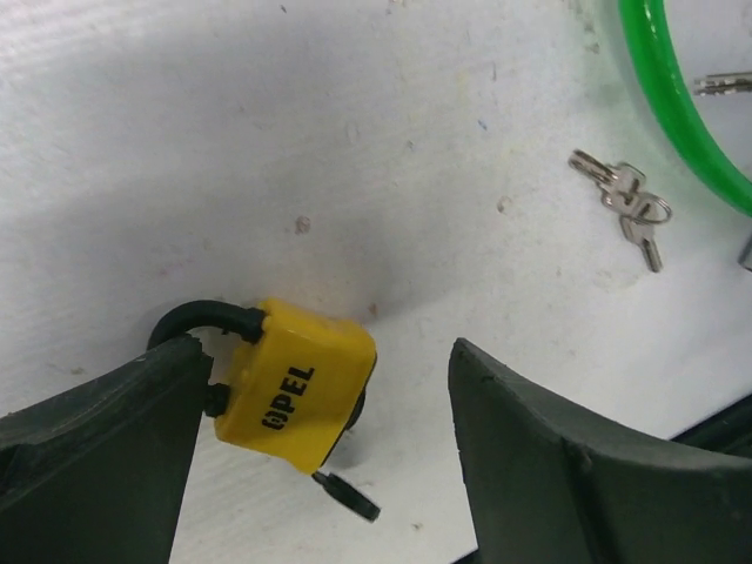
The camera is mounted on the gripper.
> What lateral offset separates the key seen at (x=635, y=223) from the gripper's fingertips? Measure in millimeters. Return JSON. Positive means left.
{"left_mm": -129}
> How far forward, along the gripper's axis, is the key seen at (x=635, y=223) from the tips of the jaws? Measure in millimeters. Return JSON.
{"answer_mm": 77}
